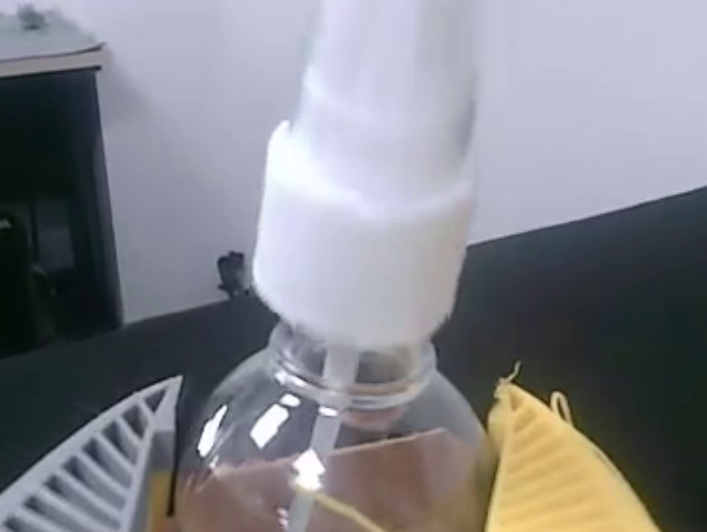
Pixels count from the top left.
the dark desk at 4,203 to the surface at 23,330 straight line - 31 centimetres.
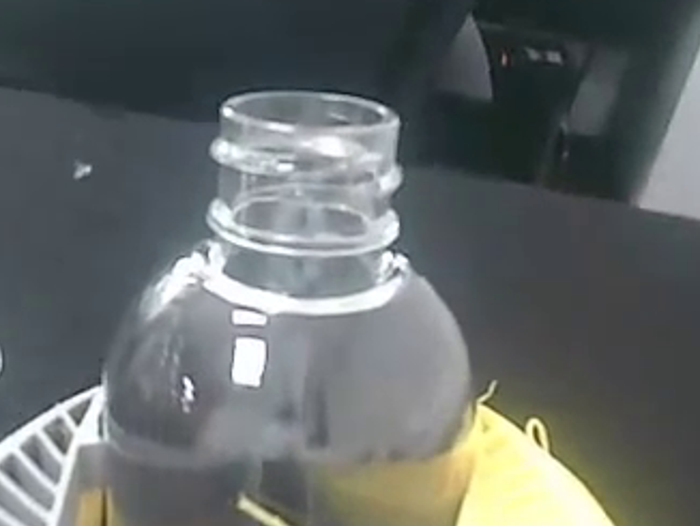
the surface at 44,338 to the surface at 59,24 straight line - 38 centimetres.
